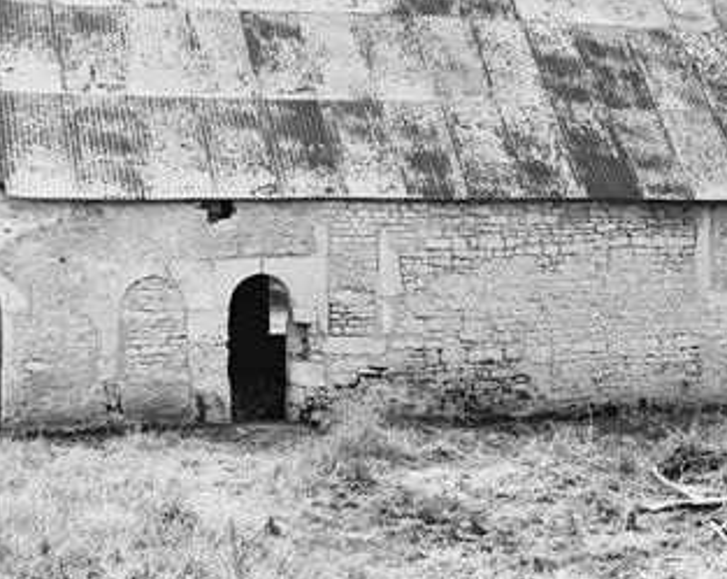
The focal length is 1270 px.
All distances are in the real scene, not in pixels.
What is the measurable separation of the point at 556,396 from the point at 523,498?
5.29m

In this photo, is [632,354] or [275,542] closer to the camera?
[275,542]

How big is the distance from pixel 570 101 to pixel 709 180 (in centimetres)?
218

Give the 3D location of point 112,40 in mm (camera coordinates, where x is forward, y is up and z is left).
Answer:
(16431, 3275, 3303)

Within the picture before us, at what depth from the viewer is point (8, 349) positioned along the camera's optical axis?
48.3ft

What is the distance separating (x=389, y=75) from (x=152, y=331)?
495 centimetres

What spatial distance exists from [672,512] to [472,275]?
5876 mm

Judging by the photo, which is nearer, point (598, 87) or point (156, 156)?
point (156, 156)

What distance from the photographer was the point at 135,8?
16.9 m

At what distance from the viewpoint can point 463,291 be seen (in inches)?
655

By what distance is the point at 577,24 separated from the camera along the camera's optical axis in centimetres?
1928

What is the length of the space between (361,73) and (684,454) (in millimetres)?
6846

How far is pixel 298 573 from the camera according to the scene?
29.5ft

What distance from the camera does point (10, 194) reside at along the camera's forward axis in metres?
14.5

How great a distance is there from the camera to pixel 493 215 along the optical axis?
16.8 metres

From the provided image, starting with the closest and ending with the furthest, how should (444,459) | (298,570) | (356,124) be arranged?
(298,570) < (444,459) < (356,124)

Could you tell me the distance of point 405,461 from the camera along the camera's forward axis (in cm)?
1372

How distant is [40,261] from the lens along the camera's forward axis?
14.8m

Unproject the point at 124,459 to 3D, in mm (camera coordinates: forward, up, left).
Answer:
(13133, -1761, 2494)

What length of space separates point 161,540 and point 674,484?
16.7 ft

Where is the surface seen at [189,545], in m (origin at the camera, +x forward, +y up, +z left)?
(9.44, -1.90, 1.30)

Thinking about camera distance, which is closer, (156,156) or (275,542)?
(275,542)

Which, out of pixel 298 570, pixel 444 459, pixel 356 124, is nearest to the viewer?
pixel 298 570
